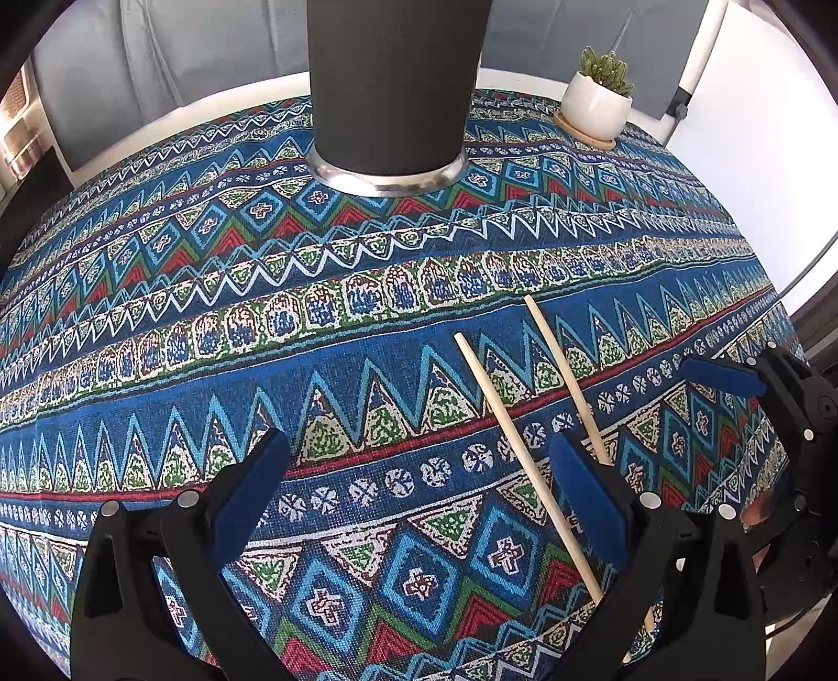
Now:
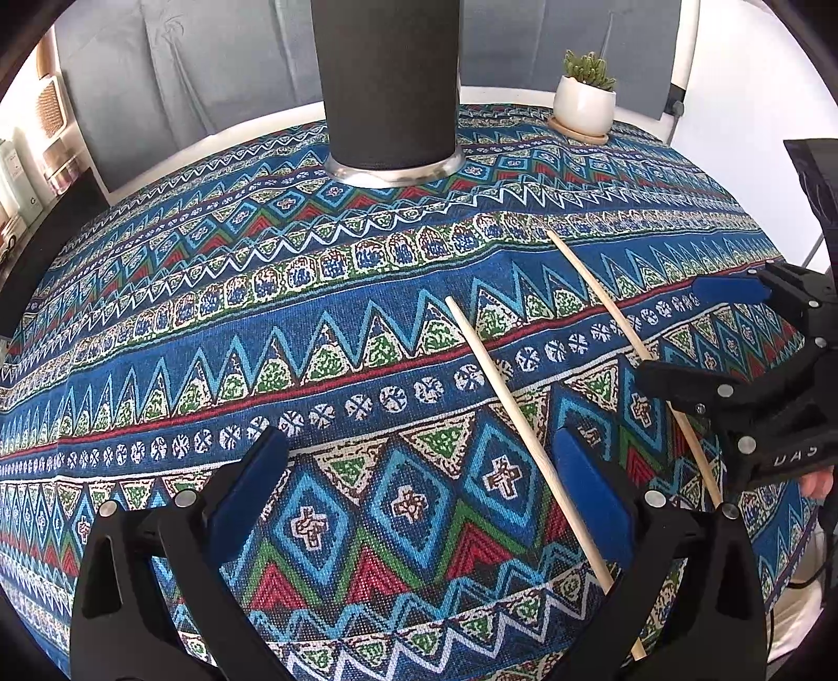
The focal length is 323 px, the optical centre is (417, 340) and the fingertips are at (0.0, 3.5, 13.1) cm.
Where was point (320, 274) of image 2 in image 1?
[306, 320]
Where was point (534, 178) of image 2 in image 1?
[547, 201]
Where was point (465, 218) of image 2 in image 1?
[473, 252]
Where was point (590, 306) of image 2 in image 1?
[600, 369]
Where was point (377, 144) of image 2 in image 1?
[373, 147]
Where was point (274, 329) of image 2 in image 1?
[257, 391]
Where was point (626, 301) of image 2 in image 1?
[634, 359]
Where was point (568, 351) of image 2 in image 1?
[575, 423]
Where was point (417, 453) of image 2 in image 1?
[426, 538]
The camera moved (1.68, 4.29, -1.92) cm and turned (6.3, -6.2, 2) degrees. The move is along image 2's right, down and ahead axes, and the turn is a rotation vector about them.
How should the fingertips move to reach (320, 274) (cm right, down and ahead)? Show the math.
Same point in image 1: (306, 320)
Lens distortion: small
Without the rotation = (306, 320) rotated by (-6.3, 6.2, -2) degrees = (344, 359)
Disparity in y = 359 - 274 = 85 px
Pixels from centre = 359 - 340 = 19 px
Depth = (focal length * move down - pixels from centre * move ahead) / disparity = (323 * 4.29 - 19 * (-1.92)) / 85 = (1385.67 - (-36.48)) / 85 = 1422.15 / 85 = 16.7 cm
Right of the camera ~ -5.3 cm
Down from the camera ~ -3.6 cm
From the fingertips = (right, down, depth) - fingertips = (-5.3, -3.6, 16.7) - (0.0, 3.5, 13.1) = (-5.3, -7.1, 3.6) cm
Between the fingers? no
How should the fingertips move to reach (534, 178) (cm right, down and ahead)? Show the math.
Same point in image 1: (547, 201)
Lens distortion: too large to triangulate
Depth by eye ~ 22.0 cm
Right of the camera ~ 9.2 cm
Down from the camera ~ -12.8 cm
From the fingertips = (right, down, depth) - fingertips = (9.2, -12.8, 22.0) - (0.0, 3.5, 13.1) = (9.2, -16.3, 8.9) cm
Between the fingers? no
